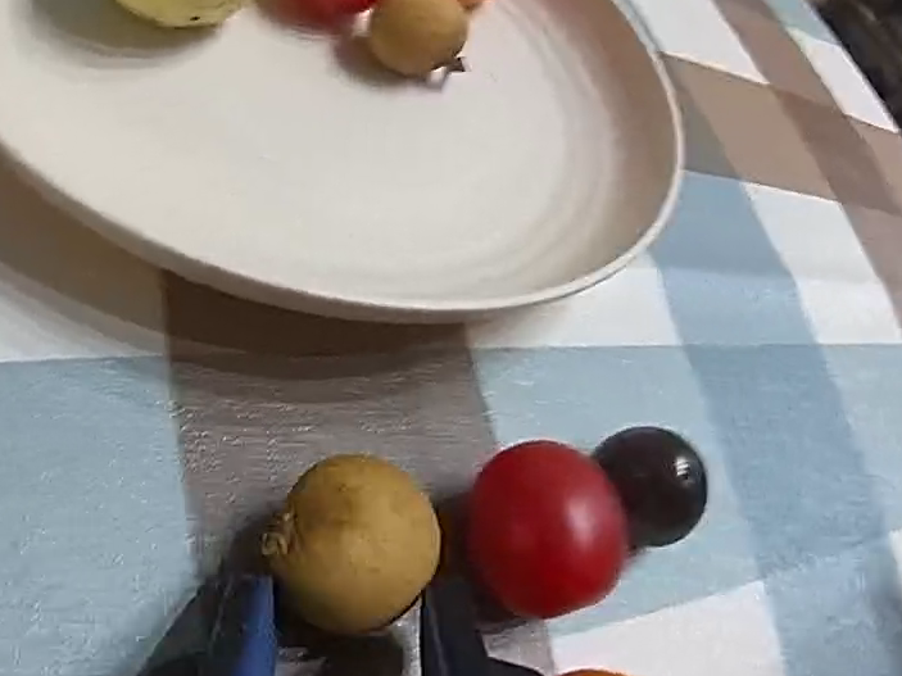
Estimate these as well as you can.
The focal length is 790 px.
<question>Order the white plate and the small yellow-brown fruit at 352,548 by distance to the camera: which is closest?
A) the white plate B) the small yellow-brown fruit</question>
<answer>B</answer>
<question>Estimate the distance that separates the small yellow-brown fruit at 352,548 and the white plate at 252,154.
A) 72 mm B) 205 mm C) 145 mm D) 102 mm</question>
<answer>D</answer>
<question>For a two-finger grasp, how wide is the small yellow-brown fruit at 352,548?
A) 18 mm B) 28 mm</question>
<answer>B</answer>
